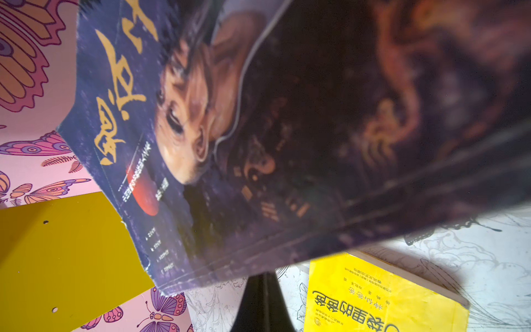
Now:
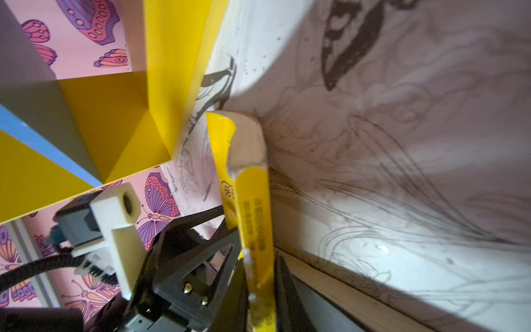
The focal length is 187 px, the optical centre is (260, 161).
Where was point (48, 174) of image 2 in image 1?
[120, 275]
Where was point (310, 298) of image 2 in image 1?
out of view
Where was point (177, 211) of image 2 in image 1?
[181, 308]
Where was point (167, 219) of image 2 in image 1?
[170, 319]
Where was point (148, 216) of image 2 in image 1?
[151, 316]
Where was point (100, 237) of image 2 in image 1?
out of view
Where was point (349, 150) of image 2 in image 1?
[423, 275]
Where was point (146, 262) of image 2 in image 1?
out of view
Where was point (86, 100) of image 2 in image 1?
hidden
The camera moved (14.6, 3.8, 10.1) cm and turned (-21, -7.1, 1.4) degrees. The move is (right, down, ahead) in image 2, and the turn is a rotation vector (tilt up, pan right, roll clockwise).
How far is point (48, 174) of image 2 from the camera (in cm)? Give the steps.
Match in image 1: (120, 275)
Lens distortion: small, but non-square pixels can throw off triangulation
Depth ≈ 30.5 cm
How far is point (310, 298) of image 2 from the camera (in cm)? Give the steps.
Match in image 1: out of view, so can't triangulate
Depth ≈ 13.1 cm
